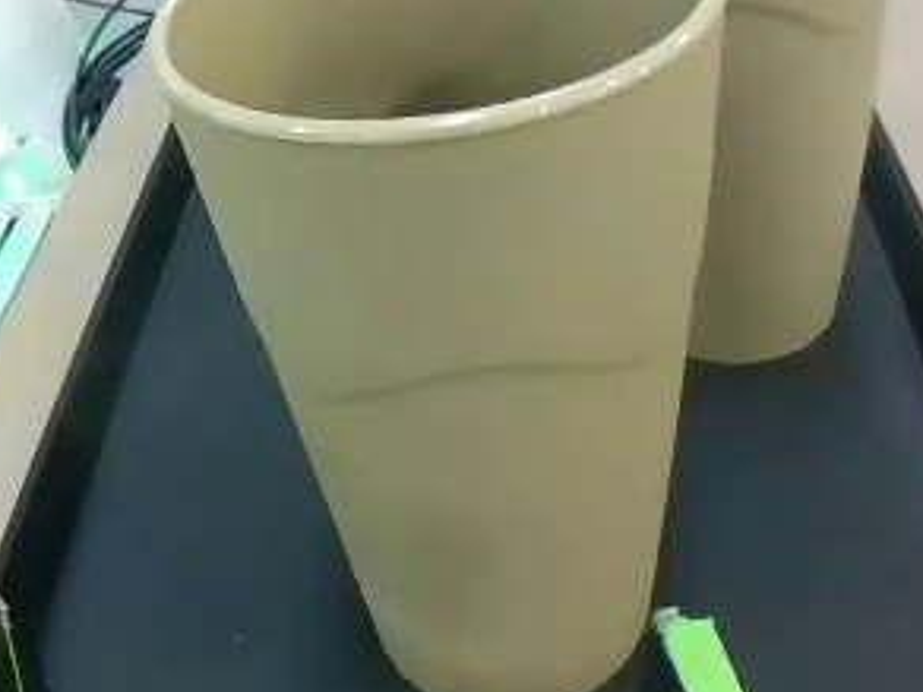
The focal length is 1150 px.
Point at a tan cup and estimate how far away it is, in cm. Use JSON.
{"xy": [336, 45], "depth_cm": 20.7}
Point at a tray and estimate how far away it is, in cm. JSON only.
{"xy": [855, 519], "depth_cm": 25.7}
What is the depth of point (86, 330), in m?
0.36
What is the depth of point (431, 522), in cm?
19.3
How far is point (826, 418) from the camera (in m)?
0.28
